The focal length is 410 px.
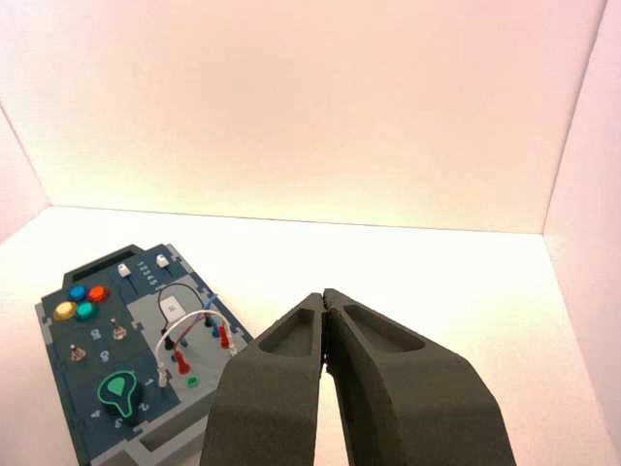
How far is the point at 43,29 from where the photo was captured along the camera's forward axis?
71.2 cm

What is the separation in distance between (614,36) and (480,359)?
1.427ft

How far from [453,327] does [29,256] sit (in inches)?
31.60

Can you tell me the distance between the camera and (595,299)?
521mm

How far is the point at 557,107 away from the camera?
0.627 m

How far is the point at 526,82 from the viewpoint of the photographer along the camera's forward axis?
0.615 metres

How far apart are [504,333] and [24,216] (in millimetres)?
977

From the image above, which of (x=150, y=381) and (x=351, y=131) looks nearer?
(x=150, y=381)

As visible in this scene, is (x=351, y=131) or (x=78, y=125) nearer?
(x=351, y=131)

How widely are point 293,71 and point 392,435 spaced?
2.207 feet

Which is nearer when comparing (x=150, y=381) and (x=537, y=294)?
(x=150, y=381)

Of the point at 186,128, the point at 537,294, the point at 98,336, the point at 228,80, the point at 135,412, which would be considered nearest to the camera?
the point at 135,412

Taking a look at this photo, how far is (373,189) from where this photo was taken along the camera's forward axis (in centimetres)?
76.8

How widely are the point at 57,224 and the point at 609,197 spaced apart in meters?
1.006

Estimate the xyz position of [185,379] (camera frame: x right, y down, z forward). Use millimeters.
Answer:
(-144, 169, 469)

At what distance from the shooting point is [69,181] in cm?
90.7

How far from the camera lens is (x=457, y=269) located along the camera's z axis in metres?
0.698

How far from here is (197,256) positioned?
770mm

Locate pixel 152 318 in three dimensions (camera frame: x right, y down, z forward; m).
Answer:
(-0.215, 0.117, 0.553)

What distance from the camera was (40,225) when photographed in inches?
35.45

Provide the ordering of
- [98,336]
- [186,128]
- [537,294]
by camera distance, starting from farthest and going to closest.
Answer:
[186,128], [537,294], [98,336]

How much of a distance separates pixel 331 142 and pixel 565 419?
51.9 centimetres

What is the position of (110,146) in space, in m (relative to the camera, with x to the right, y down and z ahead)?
(-0.411, -0.178, 0.829)
